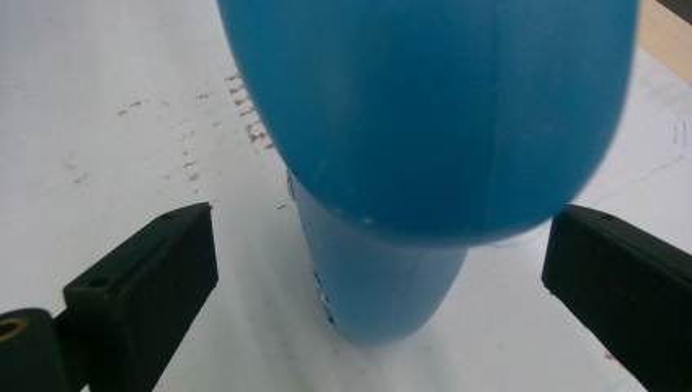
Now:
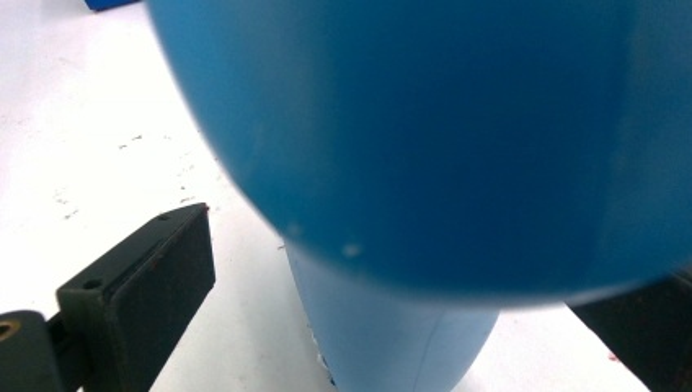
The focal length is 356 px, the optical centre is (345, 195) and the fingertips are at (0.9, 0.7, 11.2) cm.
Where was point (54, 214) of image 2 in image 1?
[63, 180]
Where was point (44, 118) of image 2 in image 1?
[40, 84]
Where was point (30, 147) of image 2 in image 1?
[30, 113]
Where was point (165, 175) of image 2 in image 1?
[166, 141]
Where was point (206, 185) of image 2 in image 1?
[207, 150]
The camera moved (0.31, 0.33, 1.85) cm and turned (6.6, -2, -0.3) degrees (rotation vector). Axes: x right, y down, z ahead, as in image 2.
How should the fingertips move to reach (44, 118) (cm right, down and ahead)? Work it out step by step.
In image 1: (40, 84)
Lens distortion: small
Corrected for the turn = (40, 84) rotated by (-6.6, 2, 0.3) degrees = (69, 129)
Parallax in x = 69 − 44 = 25 px
Pixels from centre = 69 − 345 = -276 px
Depth = (focal length × move right − pixels from centre × move ahead) / parallax = (356 × 0.31 − (-276) × 1.85) / 25 = (110.36 − (-510.6)) / 25 = 620.96 / 25 = 24.8 cm
Right of the camera ≈ -21.2 cm
Down from the camera ≈ -5.4 cm
Offset = (right, down, depth) − fingertips = (-21.2, -5.4, 24.8) − (0.9, 0.7, 11.2) = (-22.1, -6.1, 13.6) cm
Would closing now pinch that exact spot? no
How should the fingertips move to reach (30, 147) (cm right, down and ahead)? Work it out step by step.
In image 1: (30, 113)
Lens distortion: small
Corrected for the turn = (30, 113) rotated by (-6.6, 2, 0.3) degrees = (58, 155)
Parallax in x = 58 − 30 = 28 px
Pixels from centre = 58 − 345 = -287 px
Depth = (focal length × move right − pixels from centre × move ahead) / parallax = (356 × 0.31 − (-287) × 1.85) / 28 = (110.36 − (-530.95)) / 28 = 641.31 / 28 = 22.9 cm
Right of the camera ≈ -20.5 cm
Down from the camera ≈ -3.1 cm
Offset = (right, down, depth) − fingertips = (-20.5, -3.1, 22.9) − (0.9, 0.7, 11.2) = (-21.4, -3.8, 11.7) cm
Would closing now pinch that exact spot? no
